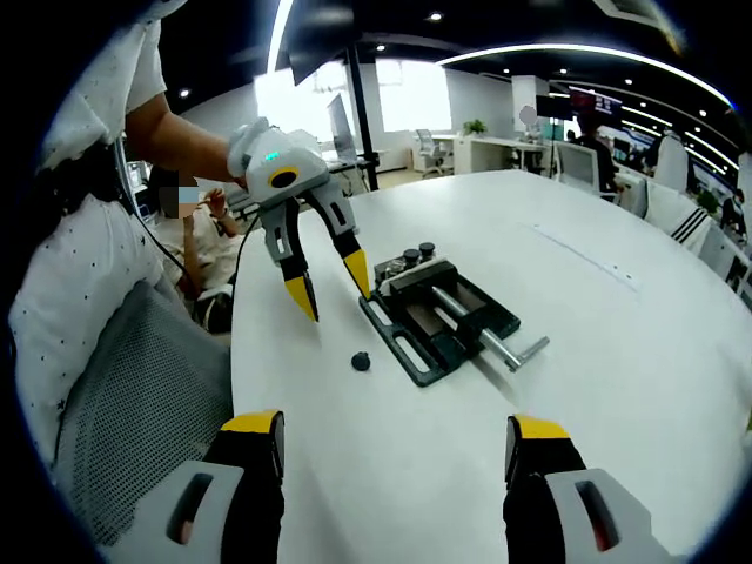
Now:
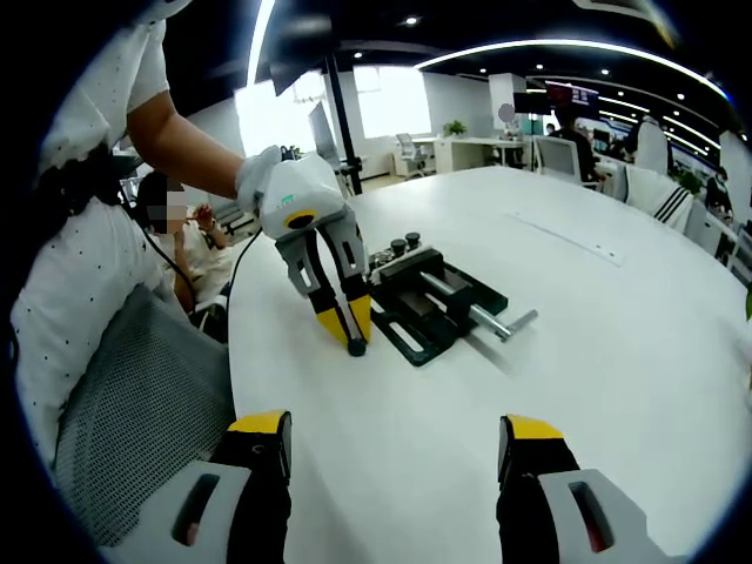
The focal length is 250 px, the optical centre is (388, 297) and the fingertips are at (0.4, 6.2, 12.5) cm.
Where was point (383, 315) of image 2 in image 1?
[390, 328]
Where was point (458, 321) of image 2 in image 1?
[467, 343]
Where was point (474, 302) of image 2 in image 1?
[485, 326]
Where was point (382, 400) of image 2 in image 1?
[383, 417]
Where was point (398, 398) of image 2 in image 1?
[401, 416]
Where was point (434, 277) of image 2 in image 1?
[446, 294]
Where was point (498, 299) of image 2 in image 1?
[511, 320]
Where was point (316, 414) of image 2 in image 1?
[316, 419]
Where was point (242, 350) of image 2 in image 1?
[244, 348]
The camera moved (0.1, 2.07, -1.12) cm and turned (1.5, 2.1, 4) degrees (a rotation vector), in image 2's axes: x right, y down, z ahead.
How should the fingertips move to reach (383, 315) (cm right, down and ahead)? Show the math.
In image 1: (390, 328)
Lens distortion: small
Without the rotation = (390, 328) rotated by (-1.5, -2.1, -4) degrees = (383, 335)
Disparity in y = 335 - 315 = 20 px
Pixels from centre = 335 - 297 = 38 px
Depth = (focal length * move down - pixels from centre * move ahead) / disparity = (250 * 2.07 - 38 * (-1.12)) / 20 = (517.5 - (-42.56)) / 20 = 560.06 / 20 = 28.0 cm
Right of the camera = (x - centre x) * depth / focal length = (383 - 388) * 28.0 / 250 = -0.6 cm
Down from the camera = (y - centre y) * depth / focal length = (315 - 297) * 28.0 / 250 = 2.0 cm
From the fingertips = (right, down, depth) - fingertips = (-0.6, 2.0, 28.0) - (0.4, 6.2, 12.5) = (-1.0, -4.2, 15.5) cm
Between the fingers? no
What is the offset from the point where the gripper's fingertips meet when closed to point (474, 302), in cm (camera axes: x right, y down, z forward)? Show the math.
In image 1: (485, 326)
Lens distortion: small
Without the rotation = (485, 326) rotated by (-1.5, -2.1, -4) degrees = (477, 326)
Disparity in y = 326 - 302 = 24 px
Pixels from centre = 326 - 297 = 29 px
Depth = (focal length * move down - pixels from centre * move ahead) / disparity = (250 * 2.07 - 29 * (-1.12)) / 24 = (517.5 - (-32.48)) / 24 = 549.98 / 24 = 22.9 cm
Right of the camera ~ 8.2 cm
Down from the camera ~ 0.4 cm
From the fingertips = (right, down, depth) - fingertips = (8.2, 0.4, 22.9) - (0.4, 6.2, 12.5) = (7.8, -5.8, 10.4) cm
Between the fingers? no
